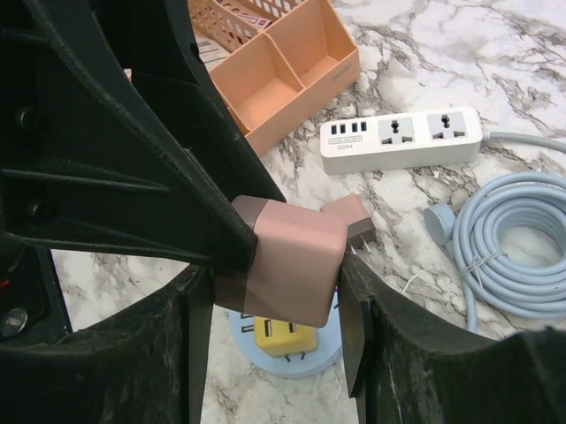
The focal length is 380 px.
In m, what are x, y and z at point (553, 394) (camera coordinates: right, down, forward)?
(0.023, 0.016, 0.031)

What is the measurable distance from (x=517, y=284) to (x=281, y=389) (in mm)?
207

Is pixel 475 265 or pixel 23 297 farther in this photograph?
pixel 23 297

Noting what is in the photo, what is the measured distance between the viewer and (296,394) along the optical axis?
1.041 ft

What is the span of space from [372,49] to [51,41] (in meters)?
0.46

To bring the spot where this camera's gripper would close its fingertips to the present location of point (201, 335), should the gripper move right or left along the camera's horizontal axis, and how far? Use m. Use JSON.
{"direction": "left", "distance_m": 0.022}

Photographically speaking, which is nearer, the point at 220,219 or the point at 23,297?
the point at 220,219

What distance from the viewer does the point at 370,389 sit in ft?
0.28

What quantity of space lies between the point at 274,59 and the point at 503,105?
257mm

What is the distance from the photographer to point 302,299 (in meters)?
0.14

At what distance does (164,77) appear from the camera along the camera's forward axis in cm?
15.3

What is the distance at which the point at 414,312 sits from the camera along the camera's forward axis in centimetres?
8.8

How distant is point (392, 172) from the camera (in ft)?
1.30

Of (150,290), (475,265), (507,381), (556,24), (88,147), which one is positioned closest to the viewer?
(507,381)

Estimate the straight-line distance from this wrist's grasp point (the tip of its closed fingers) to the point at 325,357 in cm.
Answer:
18.1

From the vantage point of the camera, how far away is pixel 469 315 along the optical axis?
0.31 meters

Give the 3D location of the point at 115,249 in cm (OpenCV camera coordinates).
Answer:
(-5.6, 1.3, 12.9)

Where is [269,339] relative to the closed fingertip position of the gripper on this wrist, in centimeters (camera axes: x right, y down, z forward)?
(-0.8, 7.1, 12.2)

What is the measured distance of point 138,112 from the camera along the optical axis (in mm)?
113

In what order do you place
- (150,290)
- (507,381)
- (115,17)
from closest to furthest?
(507,381) < (115,17) < (150,290)

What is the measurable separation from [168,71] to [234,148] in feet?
0.13

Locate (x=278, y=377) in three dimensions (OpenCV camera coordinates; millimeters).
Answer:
(-4, 142, 326)

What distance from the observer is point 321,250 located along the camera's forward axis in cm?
12.9

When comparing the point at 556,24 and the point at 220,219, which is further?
the point at 556,24

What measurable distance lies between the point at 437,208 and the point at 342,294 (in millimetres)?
238

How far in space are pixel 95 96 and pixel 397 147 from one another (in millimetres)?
315

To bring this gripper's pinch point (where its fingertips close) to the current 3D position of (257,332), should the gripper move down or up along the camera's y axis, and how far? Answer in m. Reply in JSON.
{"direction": "down", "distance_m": 0.068}
